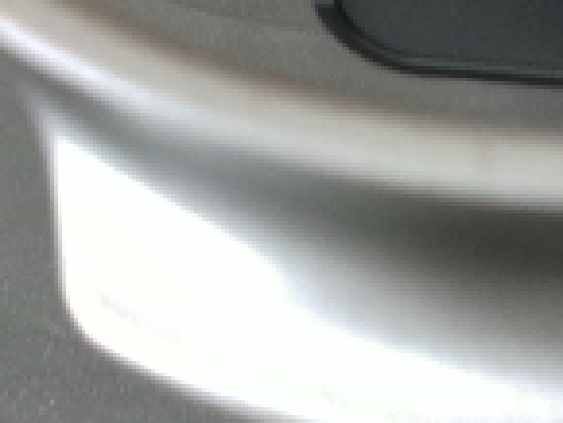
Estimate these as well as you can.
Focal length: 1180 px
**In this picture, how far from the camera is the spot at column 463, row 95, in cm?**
Depth: 35.5 centimetres.

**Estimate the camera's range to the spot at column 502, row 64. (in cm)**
I'd estimate 21.5 centimetres.

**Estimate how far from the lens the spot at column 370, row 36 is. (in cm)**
The camera is 22.0 centimetres from the spot at column 370, row 36.

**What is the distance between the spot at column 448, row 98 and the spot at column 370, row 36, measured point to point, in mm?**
It's about 140 millimetres.

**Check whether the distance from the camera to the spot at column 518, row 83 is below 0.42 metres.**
Yes

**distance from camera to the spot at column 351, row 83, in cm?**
Estimated at 37.2 centimetres.

